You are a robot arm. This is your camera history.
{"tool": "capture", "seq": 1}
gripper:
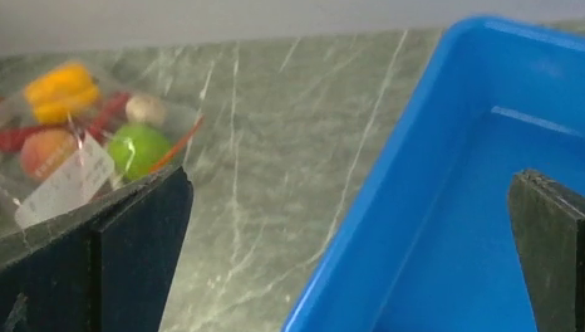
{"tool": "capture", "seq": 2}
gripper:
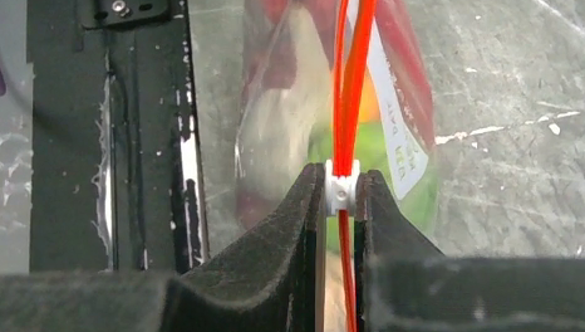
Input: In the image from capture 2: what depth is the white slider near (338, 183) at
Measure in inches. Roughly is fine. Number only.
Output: 6
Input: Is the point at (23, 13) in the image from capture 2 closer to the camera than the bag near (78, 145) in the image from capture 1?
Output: Yes.
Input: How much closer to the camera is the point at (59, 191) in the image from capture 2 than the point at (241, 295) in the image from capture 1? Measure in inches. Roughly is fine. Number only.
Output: 8
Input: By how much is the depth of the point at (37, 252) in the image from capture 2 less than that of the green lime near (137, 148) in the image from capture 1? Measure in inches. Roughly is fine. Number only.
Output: 11
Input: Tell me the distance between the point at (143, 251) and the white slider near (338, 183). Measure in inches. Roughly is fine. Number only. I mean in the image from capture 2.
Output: 11
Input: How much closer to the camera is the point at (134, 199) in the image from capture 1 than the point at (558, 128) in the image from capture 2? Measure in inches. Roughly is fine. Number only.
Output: 10
